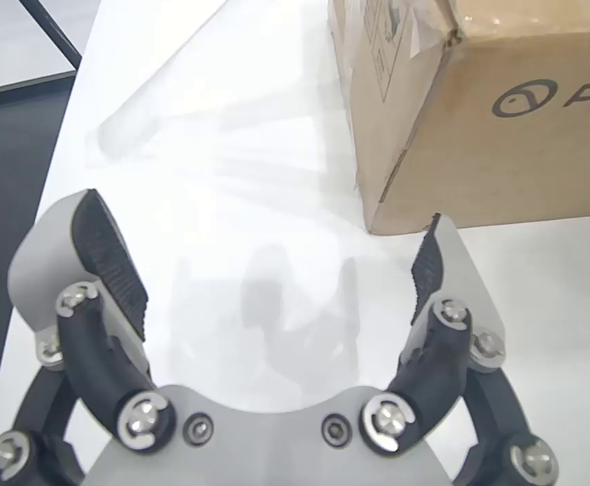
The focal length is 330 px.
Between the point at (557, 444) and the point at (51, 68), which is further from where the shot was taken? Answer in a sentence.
Ranking the point at (51, 68) and the point at (557, 444) by depth, the farther comes out as the point at (51, 68).
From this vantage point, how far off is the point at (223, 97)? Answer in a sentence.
The image puts the point at (223, 97) at a depth of 282 millimeters.
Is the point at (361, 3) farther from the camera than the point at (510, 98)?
yes
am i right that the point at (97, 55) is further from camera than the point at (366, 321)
yes
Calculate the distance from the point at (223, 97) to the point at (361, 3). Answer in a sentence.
The Euclidean distance from the point at (223, 97) to the point at (361, 3) measures 157 millimeters.
